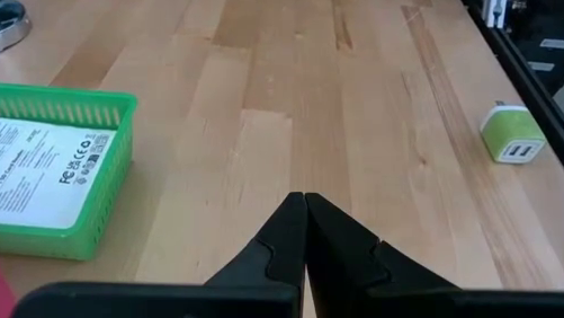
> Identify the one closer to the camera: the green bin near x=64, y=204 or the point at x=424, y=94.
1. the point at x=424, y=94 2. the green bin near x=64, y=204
2
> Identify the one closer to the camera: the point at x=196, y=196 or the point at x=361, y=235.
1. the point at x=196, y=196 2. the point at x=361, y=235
2
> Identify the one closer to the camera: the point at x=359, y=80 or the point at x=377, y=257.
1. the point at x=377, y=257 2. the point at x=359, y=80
1
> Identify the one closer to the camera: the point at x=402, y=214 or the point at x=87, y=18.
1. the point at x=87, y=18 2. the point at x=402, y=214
2
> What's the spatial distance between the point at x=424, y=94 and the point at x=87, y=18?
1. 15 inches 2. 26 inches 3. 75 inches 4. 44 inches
1
